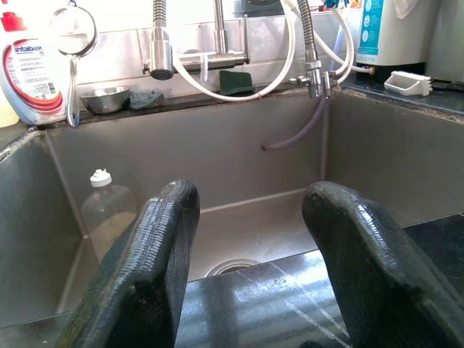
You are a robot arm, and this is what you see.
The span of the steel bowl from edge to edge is 7.1 cm.
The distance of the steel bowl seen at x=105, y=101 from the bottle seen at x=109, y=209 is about 17.5 cm.
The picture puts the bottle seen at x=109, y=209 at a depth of 44.1 cm.
